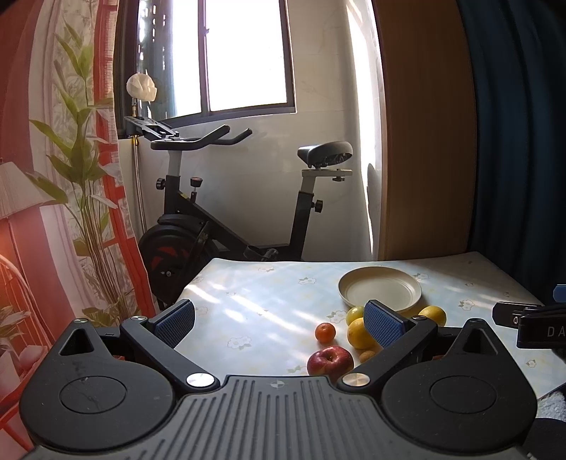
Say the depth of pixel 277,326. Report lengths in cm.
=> Measured from the camera, pixel 277,326 is 52.5 cm away.
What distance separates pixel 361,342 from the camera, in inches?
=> Pixel 361,342 sits 16.3 in from the camera.
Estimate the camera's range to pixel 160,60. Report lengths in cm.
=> The distance from the camera to pixel 160,60 is 120.4 cm.
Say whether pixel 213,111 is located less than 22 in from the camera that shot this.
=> nope
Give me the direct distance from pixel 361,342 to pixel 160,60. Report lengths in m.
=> The distance of pixel 361,342 from pixel 160,60 is about 1.707 m.
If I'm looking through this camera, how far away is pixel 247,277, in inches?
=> In this image, the depth of pixel 247,277 is roughly 28.5 in.
